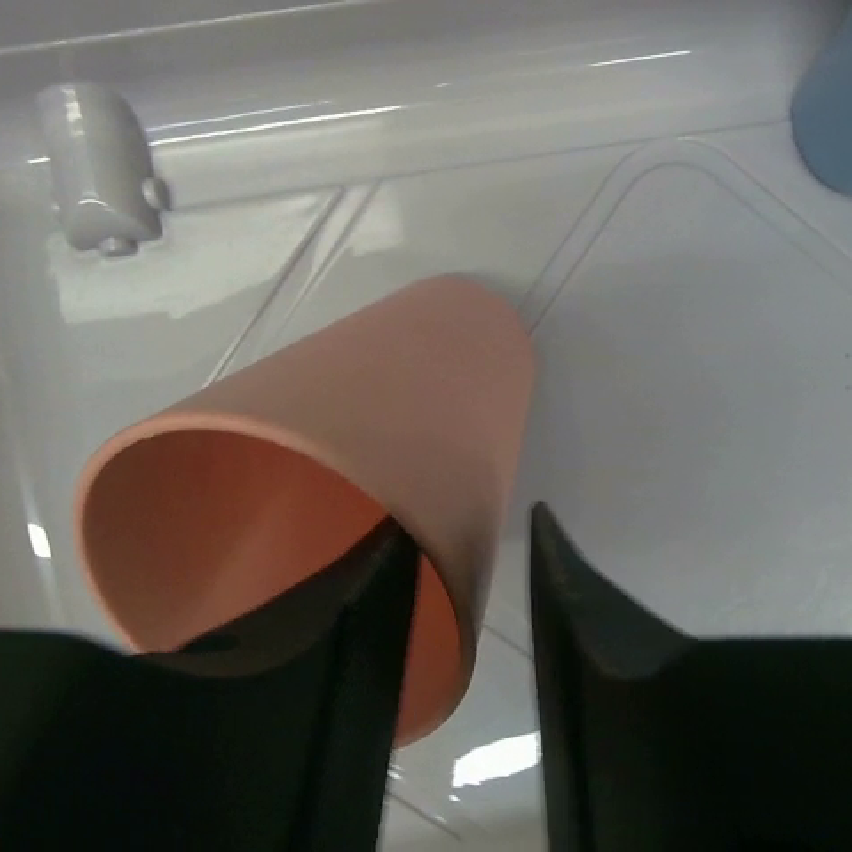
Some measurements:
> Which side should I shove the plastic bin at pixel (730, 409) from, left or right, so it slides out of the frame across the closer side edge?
Left
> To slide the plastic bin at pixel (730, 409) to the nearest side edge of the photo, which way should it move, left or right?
Right
